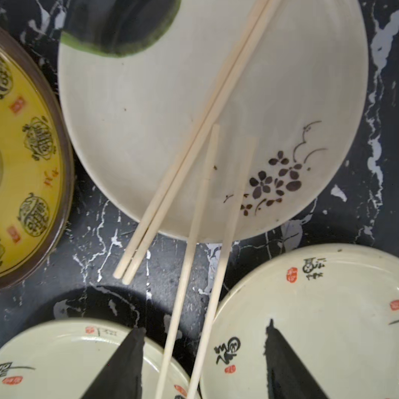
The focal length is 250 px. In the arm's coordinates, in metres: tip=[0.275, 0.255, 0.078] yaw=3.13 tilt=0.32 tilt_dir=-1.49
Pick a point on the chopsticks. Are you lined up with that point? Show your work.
Chopsticks: pixel (205, 125)
Spot straight below the gripper: (218, 280)
Gap right in the picture ~ -0.008 m
Gap up in the picture ~ 0.081 m
Picture right, in the arm's axes = (cos(yaw), sin(yaw)) = (cos(3.13), sin(3.13)) = (-1.000, 0.012)
Picture up, in the arm's axes = (-sin(yaw), cos(yaw)) = (-0.012, -1.000)
Move = gap right * picture right + gap up * picture up = -0.008 * (-1.000, 0.012) + 0.081 * (-0.012, -1.000) = (0.007, -0.081) m
Target = tip + move = (0.275, 0.255) + (0.007, -0.081) = (0.282, 0.174) m
Length of the move = sqrt(0.007**2 + (-0.081)**2) = 0.081 m
Lined up (within 0.02 m)? 0.081 >= 0.02, so no
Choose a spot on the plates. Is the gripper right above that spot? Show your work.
Plates: pixel (343, 340)
Spot straight below the gripper: (218, 280)
Gap right in the picture ~ 0.082 m
Gap up in the picture ~ -0.045 m
Picture right, in the arm's axes = (cos(yaw), sin(yaw)) = (cos(3.13), sin(3.13)) = (-1.000, 0.012)
Picture up, in the arm's axes = (-sin(yaw), cos(yaw)) = (-0.012, -1.000)
Move = gap right * picture right + gap up * picture up = 0.082 * (-1.000, 0.012) + (-0.045) * (-0.012, -1.000) = (-0.081, 0.046) m
Target = tip + move = (0.275, 0.255) + (-0.081, 0.046) = (0.194, 0.301) m
Length of the move = sqrt((-0.081)**2 + 0.046**2) = 0.093 m
Lined up (within 0.02 m)? 0.093 >= 0.02, so no
